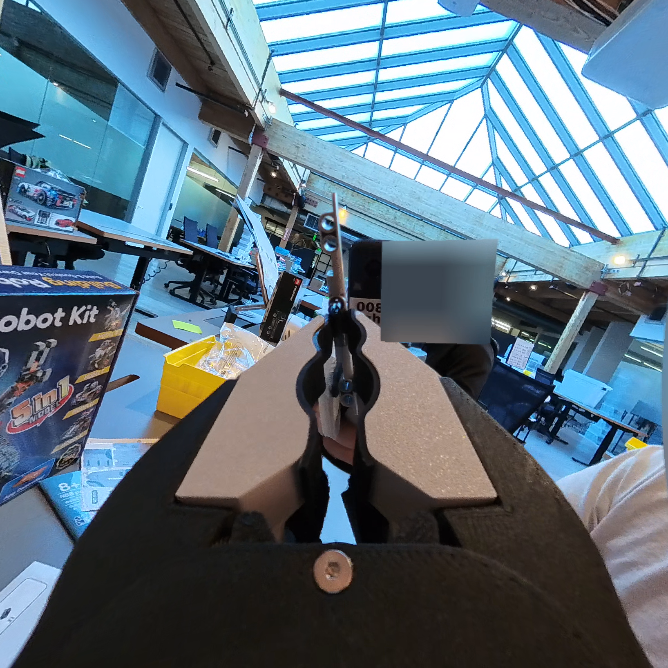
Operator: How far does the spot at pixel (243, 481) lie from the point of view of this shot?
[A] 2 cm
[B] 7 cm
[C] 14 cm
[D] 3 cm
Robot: B
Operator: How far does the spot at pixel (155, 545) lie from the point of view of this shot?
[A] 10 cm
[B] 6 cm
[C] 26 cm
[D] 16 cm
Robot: B
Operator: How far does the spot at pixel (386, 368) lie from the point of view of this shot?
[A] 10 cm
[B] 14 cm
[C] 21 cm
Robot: A
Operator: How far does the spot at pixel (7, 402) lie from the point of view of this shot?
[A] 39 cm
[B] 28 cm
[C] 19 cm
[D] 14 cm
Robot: B
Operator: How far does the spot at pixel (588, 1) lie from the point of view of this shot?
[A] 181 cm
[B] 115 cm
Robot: A
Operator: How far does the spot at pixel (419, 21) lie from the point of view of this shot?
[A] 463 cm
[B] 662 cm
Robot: A
